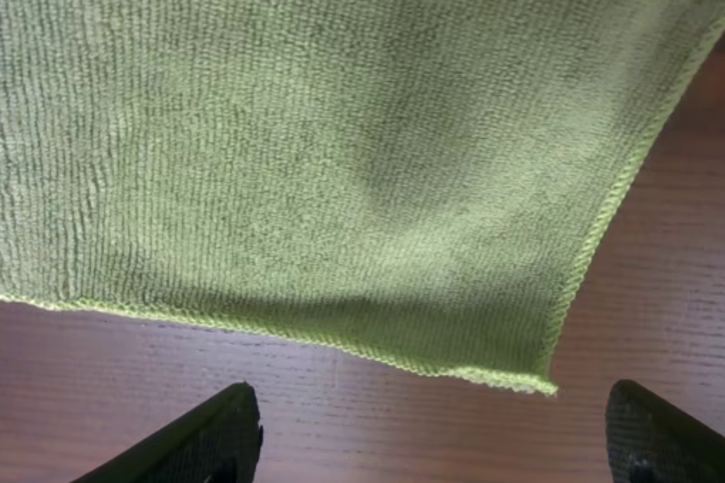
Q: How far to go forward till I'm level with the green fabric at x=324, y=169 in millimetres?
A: 54
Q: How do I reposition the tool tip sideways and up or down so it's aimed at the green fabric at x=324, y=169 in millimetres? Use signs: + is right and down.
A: [-29, -38]
